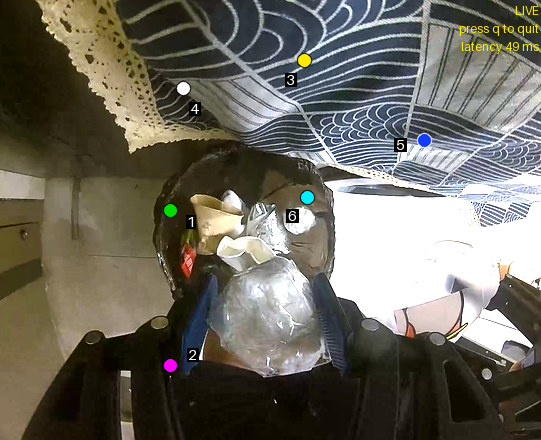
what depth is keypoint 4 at 102 millimeters
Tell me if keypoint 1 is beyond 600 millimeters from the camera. No
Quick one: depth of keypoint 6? 339 millimeters
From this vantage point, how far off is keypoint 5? 160 millimeters
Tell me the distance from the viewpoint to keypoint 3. 75 millimeters
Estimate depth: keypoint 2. 60 millimeters
